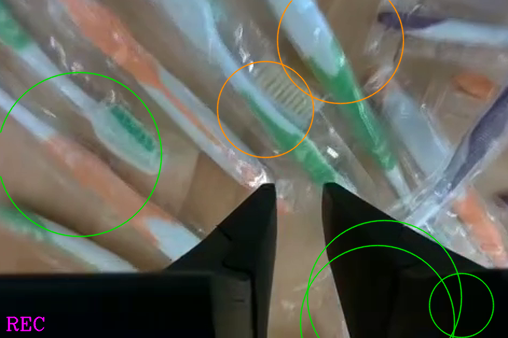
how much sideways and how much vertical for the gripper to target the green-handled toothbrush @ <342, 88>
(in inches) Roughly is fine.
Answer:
1 inch to the right and 1 inch up.
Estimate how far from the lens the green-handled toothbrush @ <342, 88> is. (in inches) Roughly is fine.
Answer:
It's roughly 5 inches from the lens.
